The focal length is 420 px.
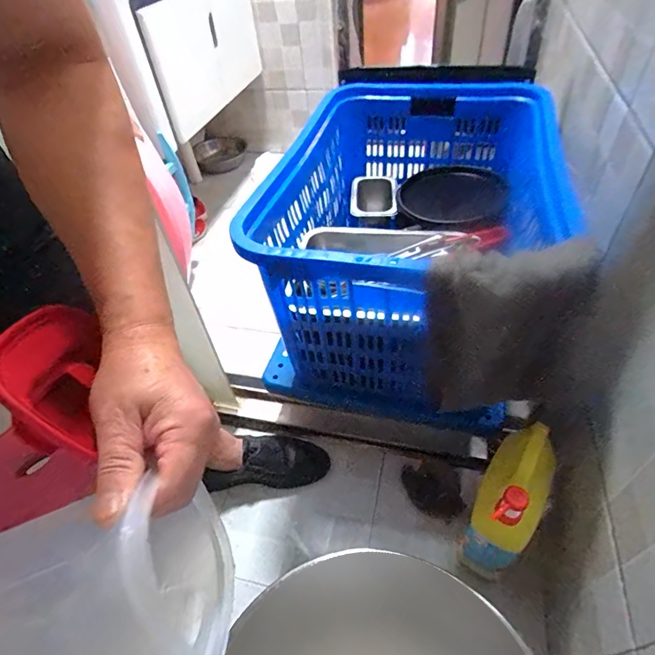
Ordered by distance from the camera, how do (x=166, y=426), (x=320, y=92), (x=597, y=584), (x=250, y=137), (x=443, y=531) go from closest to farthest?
(x=166, y=426)
(x=597, y=584)
(x=443, y=531)
(x=320, y=92)
(x=250, y=137)

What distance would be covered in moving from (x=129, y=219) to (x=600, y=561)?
63.3 centimetres

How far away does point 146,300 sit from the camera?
1.028 ft

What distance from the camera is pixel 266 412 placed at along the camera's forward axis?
3.109ft

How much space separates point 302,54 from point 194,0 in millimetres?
379

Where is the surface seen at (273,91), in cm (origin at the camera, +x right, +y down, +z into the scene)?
(-20.5, -90.2, 160.4)

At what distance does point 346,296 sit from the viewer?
608mm

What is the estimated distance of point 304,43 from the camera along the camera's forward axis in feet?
4.850

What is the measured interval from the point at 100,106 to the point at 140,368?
20.2 cm

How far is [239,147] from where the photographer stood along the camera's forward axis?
1.766 m

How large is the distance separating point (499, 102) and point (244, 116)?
1188 millimetres

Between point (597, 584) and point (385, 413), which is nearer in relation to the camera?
point (597, 584)

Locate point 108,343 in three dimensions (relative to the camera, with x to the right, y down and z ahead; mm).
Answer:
(-153, 11, 294)

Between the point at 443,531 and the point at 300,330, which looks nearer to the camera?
the point at 300,330

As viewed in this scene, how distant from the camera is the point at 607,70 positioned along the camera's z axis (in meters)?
0.680

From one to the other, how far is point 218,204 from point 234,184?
0.378ft

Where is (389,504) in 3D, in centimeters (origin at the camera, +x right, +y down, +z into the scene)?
(11.9, 33.9, 80.4)

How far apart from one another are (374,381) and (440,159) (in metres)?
0.608

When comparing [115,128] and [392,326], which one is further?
[392,326]

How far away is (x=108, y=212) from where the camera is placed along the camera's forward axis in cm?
30.8

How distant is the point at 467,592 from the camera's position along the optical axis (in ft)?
1.930

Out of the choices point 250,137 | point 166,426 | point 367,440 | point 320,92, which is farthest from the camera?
point 250,137

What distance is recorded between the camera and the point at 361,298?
23.95 inches
